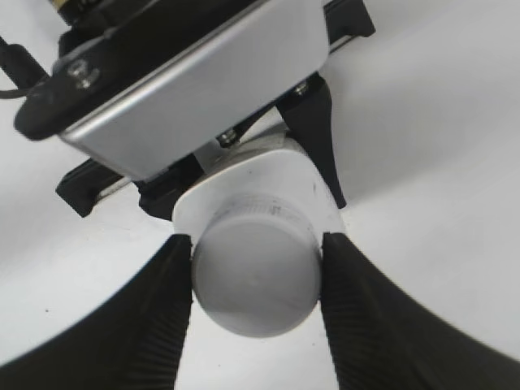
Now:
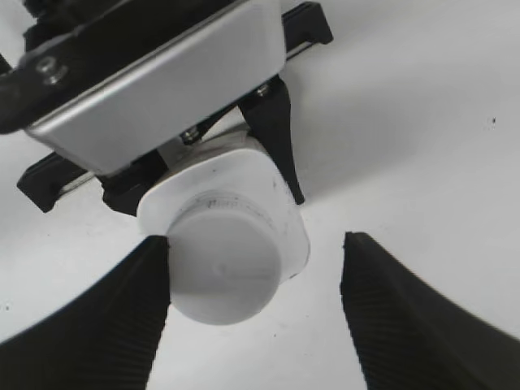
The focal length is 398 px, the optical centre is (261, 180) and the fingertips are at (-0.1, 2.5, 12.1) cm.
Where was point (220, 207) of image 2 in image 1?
[255, 211]
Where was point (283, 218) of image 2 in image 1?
[324, 223]
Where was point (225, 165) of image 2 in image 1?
[261, 167]
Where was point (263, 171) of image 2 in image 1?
[302, 173]
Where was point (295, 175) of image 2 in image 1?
[336, 177]
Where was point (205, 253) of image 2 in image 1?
[239, 261]
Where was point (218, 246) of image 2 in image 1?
[254, 254]
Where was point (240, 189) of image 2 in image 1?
[277, 192]
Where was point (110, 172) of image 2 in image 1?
[146, 177]
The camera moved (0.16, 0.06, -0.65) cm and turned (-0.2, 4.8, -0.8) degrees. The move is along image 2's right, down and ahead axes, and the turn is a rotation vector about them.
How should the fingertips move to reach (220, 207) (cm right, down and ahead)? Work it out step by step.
Same point in image 1: (255, 211)
Lens distortion: small
Corrected for the turn = (255, 211) rotated by (0.2, -4.8, 0.8) degrees = (221, 209)
Shift in y = 209 - 207 = 2 px, too small to triangulate
Estimated depth: about 12.1 cm
Right of the camera = (x - centre x) * depth / focal length = (220 - 261) * 12.1 / 398 = -1.2 cm
Down from the camera = (y - centre y) * depth / focal length = (207 - 180) * 12.1 / 398 = 0.8 cm
From the fingertips = (right, down, depth) - fingertips = (-1.2, 0.8, 12.1) - (-0.1, 2.5, 12.1) = (-1.1, -1.7, 0.0) cm
Between the fingers? maybe
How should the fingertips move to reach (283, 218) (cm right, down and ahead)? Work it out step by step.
Same point in image 1: (324, 223)
Lens distortion: small
Corrected for the turn = (324, 223) rotated by (0.2, -4.8, 0.8) degrees = (290, 222)
Shift in x = 290 - 283 = 7 px, too small to triangulate
Estimated depth: about 14.4 cm
Right of the camera = (x - centre x) * depth / focal length = (283 - 261) * 14.4 / 398 = 0.8 cm
Down from the camera = (y - centre y) * depth / focal length = (218 - 180) * 14.4 / 398 = 1.4 cm
From the fingertips = (right, down, depth) - fingertips = (0.8, 1.4, 14.4) - (-0.1, 2.5, 12.1) = (0.9, -1.1, 2.3) cm
Between the fingers? no
